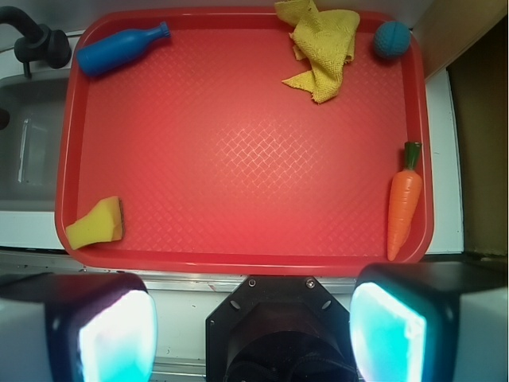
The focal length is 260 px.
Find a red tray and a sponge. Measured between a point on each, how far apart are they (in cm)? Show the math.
Red tray: pixel (239, 263), depth ≈ 27.1 cm
Sponge: pixel (98, 224), depth ≈ 27.0 cm
Offset across the image ≈ 15.3 cm
Depth offset = 27.1 - 27.0 = 0.1 cm
Distance = √(offset across the image² + depth offset²) = √(15.3² + 0.1²) = 15.3 cm
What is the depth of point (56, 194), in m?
0.284
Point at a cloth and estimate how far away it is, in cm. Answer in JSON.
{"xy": [322, 48], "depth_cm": 27.2}
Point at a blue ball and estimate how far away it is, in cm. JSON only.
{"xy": [391, 38], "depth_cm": 26.7}
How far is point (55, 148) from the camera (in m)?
0.309
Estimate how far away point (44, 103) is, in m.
0.315
